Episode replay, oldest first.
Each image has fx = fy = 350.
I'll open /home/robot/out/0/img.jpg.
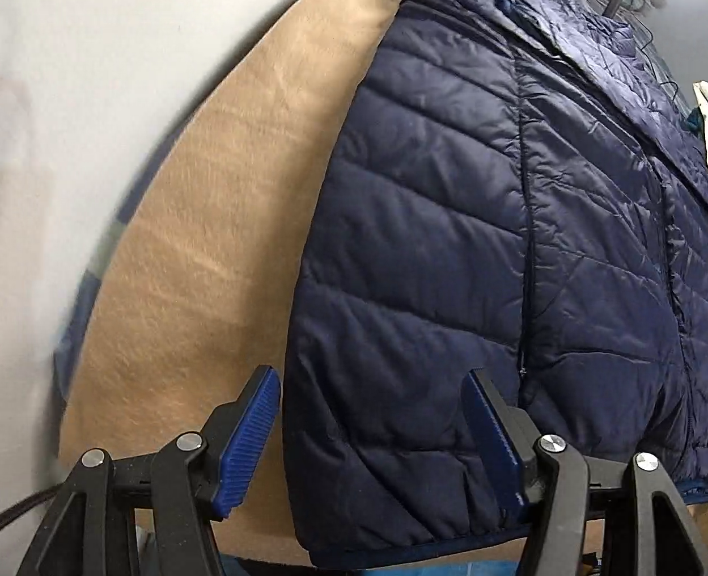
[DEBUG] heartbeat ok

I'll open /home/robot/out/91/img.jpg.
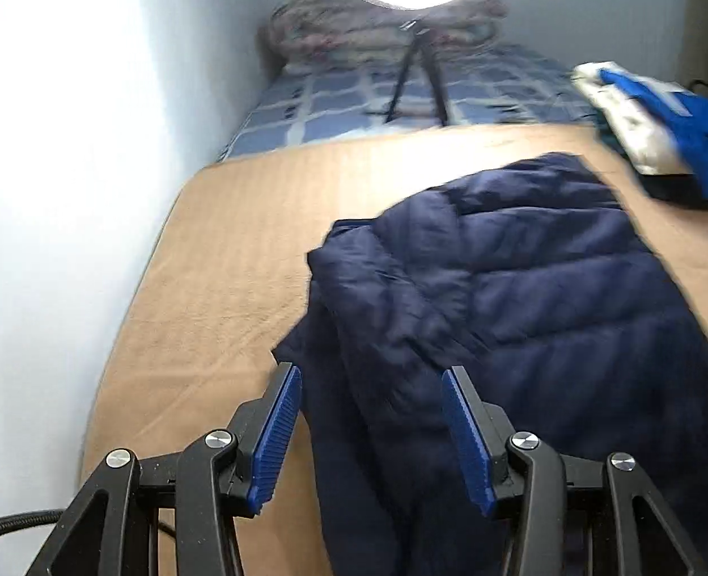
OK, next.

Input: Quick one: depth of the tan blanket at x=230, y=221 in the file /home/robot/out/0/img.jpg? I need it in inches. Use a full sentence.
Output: Relative to the camera, the tan blanket at x=230, y=221 in the file /home/robot/out/0/img.jpg sits at a depth of 6.3 inches.
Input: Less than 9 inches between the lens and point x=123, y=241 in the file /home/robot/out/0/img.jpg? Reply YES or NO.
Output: YES.
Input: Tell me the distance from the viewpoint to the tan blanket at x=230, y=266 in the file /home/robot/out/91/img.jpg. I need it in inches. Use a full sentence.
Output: The tan blanket at x=230, y=266 in the file /home/robot/out/91/img.jpg is at a depth of 13.9 inches.
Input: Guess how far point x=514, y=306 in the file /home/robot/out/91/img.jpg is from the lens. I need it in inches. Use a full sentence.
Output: Point x=514, y=306 in the file /home/robot/out/91/img.jpg appears at a camera distance of 10.4 inches.
